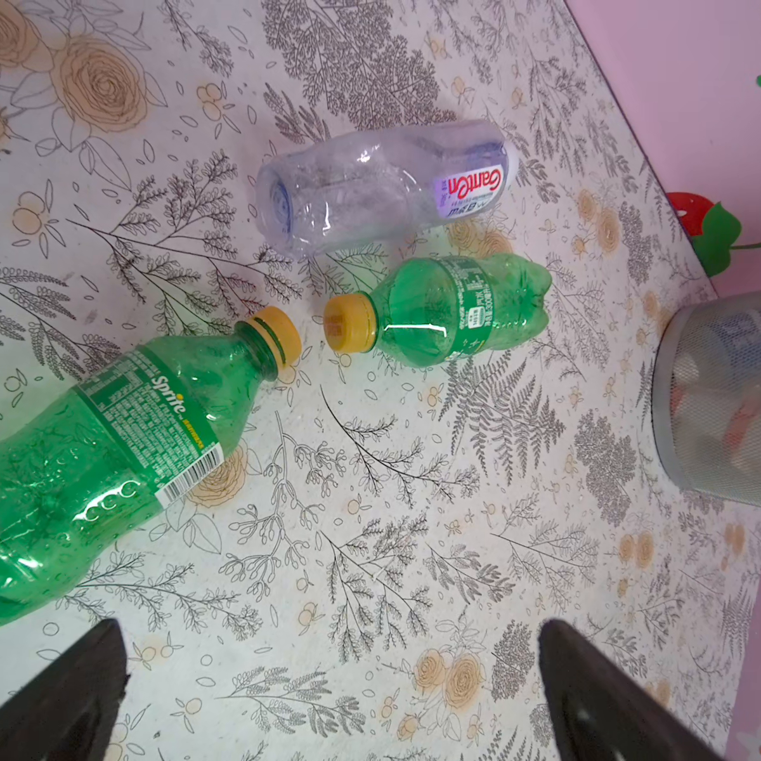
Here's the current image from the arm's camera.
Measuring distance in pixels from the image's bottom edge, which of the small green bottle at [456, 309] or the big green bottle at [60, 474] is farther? the small green bottle
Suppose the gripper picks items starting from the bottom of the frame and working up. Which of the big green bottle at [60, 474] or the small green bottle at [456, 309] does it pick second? the small green bottle
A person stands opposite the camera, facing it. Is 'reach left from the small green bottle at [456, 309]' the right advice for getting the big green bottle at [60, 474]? no
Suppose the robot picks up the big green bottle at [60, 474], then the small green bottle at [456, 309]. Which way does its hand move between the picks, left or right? right
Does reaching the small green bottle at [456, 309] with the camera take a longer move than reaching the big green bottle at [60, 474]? yes
